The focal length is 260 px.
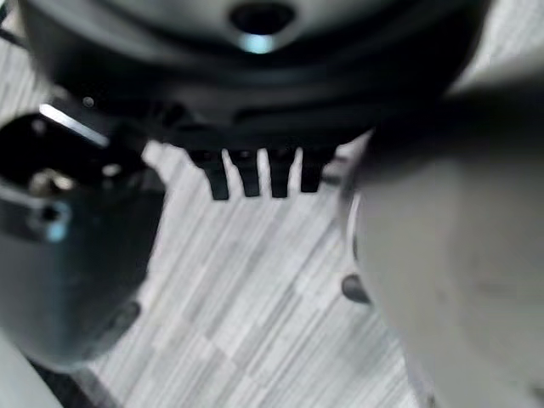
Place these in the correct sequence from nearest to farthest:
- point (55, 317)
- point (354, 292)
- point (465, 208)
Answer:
1. point (465, 208)
2. point (55, 317)
3. point (354, 292)

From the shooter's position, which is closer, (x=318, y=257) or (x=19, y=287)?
(x=19, y=287)

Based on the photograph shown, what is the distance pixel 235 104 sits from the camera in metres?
0.060

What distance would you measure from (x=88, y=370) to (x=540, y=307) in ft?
3.964

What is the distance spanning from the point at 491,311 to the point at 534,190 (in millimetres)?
27

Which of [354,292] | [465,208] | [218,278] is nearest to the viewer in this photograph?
[465,208]

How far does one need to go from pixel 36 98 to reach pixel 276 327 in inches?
44.65

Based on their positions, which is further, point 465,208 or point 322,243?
point 322,243

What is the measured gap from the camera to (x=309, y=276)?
629 millimetres

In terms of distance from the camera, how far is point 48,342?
0.095m

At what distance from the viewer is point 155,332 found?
0.796 metres

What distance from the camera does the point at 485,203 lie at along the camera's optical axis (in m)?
0.054

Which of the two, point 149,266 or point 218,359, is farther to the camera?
point 218,359

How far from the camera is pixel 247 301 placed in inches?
27.12

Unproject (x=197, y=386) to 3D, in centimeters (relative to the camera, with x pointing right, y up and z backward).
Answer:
(-21.4, -50.7, -75.5)

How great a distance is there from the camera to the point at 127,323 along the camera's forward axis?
106 mm

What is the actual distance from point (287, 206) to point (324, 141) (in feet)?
1.846

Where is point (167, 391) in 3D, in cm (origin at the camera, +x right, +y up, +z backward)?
(-31.6, -54.7, -79.2)

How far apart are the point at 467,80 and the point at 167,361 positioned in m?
0.942

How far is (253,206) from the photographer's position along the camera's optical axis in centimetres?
66.6

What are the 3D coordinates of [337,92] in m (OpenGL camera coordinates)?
(0.015, 0.027, -0.057)

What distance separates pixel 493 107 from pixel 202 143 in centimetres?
7.7

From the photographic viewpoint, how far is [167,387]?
0.791 meters
